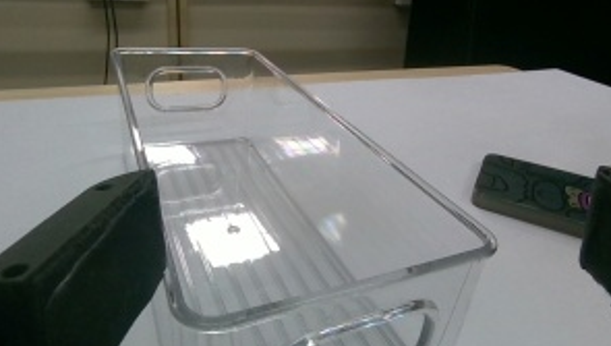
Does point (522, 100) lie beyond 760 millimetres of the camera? No.
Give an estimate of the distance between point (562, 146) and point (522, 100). About 139 millimetres.
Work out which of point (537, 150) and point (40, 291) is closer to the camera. Point (40, 291).
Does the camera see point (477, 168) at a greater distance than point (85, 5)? No.
